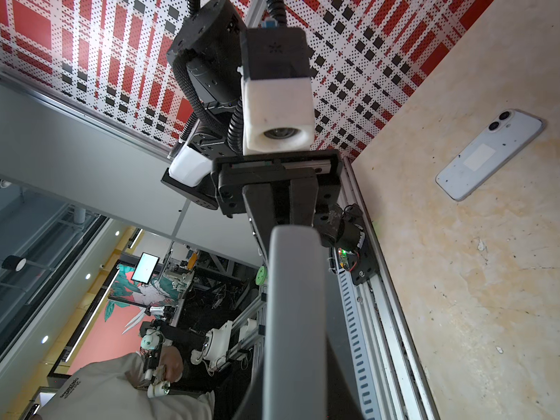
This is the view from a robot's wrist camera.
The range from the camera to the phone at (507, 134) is 0.362 meters.
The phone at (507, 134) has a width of 0.066 meters.
